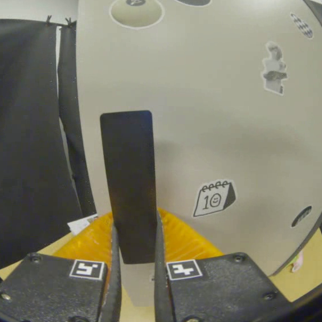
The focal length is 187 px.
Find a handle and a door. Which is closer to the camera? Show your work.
Handle: at (128, 183), depth ≈ 11.7 cm
Door: at (222, 103), depth ≈ 13.9 cm
Comparison: 11.7 < 13.9
Answer: handle
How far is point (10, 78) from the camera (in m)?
0.861
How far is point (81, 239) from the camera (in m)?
0.100
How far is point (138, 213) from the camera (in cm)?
12.0
